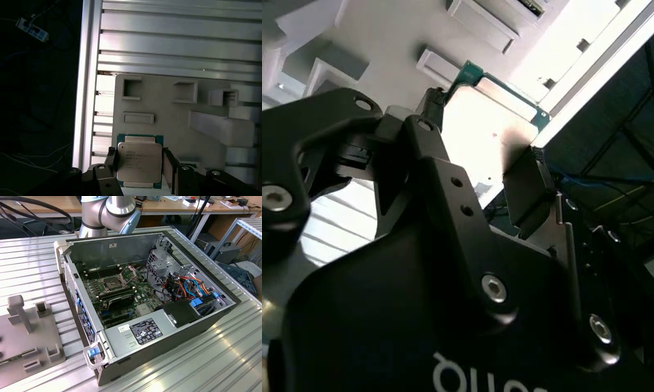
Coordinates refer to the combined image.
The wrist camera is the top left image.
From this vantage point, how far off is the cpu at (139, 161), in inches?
5.9 inches
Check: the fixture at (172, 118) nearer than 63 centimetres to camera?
Yep
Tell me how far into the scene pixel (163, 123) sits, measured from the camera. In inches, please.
12.0 inches
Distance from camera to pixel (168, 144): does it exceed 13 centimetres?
Yep
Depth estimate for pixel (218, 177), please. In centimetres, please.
9.8 centimetres
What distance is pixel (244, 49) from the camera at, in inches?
12.0 inches
